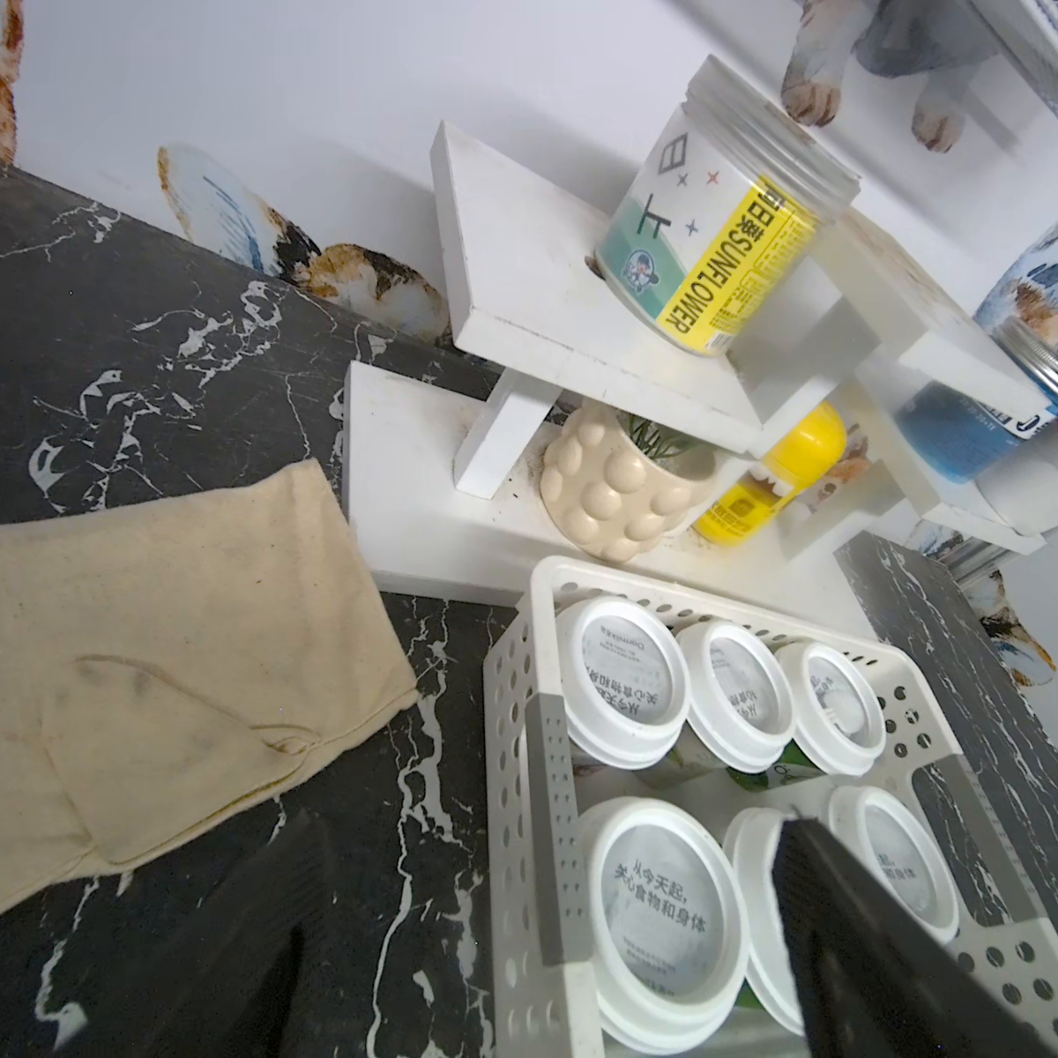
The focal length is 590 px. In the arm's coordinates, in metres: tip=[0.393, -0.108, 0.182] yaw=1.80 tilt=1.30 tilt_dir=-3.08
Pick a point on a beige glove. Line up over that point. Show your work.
Beige glove: at (5, 715)
Going straight down, the gripper lands at: (303, 1003)
Error right in the picture ≈ -0.115 m
Error up in the picture ≈ 0.061 m
Picture right, in the arm's axes = (cos(yaw), sin(yaw)) = (cos(1.80), sin(1.80)) = (-0.227, 0.974)
Picture up, in the arm's axes = (-sin(yaw), cos(yaw)) = (-0.974, -0.227)
Move = error right × picture right + error up × picture up = -0.115 × (-0.227, 0.974) + 0.061 × (-0.974, -0.227) = (-0.033, -0.126) m
Target = tip + move = (0.393, -0.108) + (-0.033, -0.126) = (0.360, -0.234) m
Distance to move = √((-0.033)² + (-0.126)²) = 0.130 m
Lined up before moving (within 0.02 m)? 0.130 ≥ 0.02, so no
